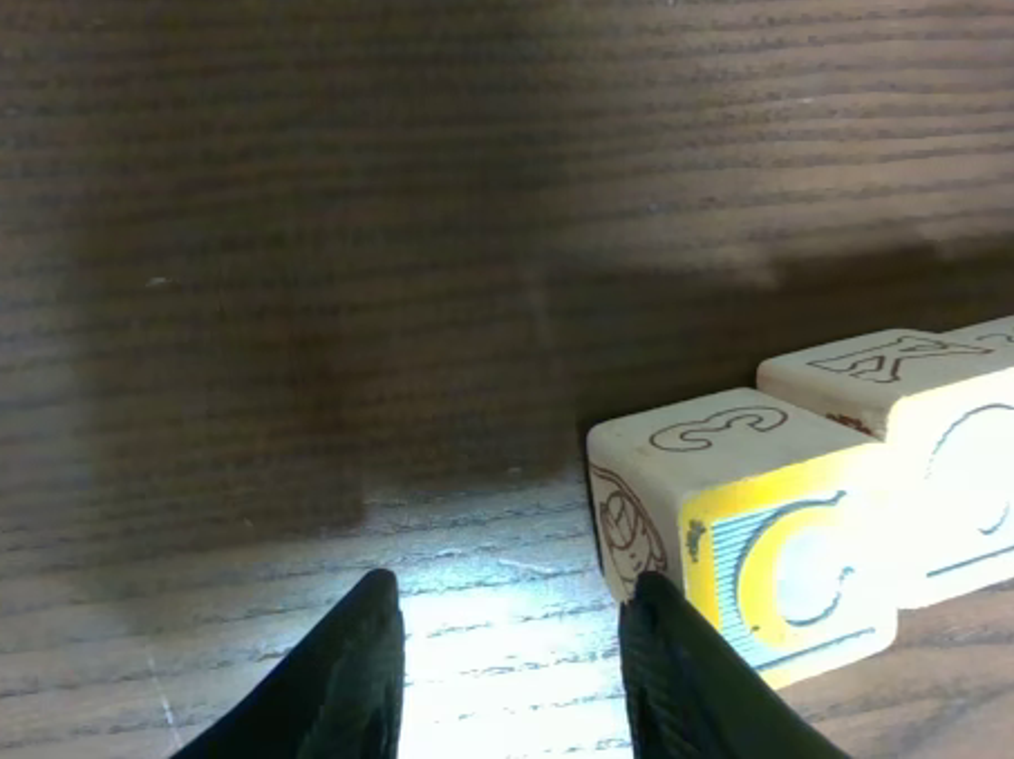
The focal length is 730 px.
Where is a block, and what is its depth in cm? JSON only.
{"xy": [735, 482], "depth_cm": 8.8}
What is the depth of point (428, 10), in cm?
10.2
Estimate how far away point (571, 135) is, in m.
0.11
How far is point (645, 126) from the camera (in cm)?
11.1
